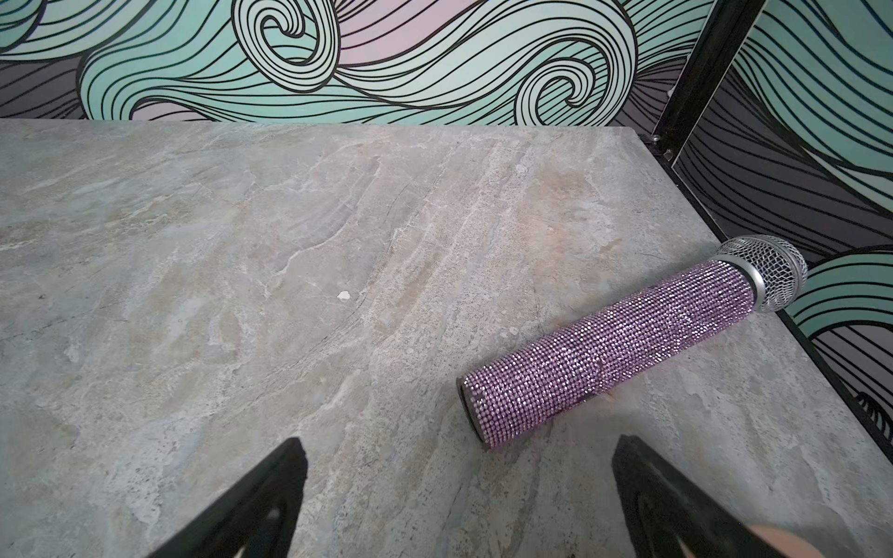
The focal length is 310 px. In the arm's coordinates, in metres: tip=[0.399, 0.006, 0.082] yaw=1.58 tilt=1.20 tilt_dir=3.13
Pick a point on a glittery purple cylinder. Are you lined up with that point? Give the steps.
Glittery purple cylinder: at (575, 363)
Spot straight below the gripper: (448, 500)
Offset right in the image ≈ 0.063 m
Offset up in the image ≈ 0.048 m
Image right, in the arm's axes = (cos(yaw), sin(yaw)) = (cos(1.58), sin(1.58)) = (-0.009, 1.000)
Image up, in the arm's axes = (-sin(yaw), cos(yaw)) = (-1.000, -0.009)
Move = offset right × image right + offset up × image up = 0.063 × (-0.009, 1.000) + 0.048 × (-1.000, -0.009) = (-0.049, 0.063) m
New position = tip + move = (0.399, 0.006) + (-0.049, 0.063) = (0.350, 0.069) m
Distance to move = √((-0.049)² + 0.063²) = 0.080 m
Lined up (within 0.02 m)? 0.080 ≥ 0.02, so no
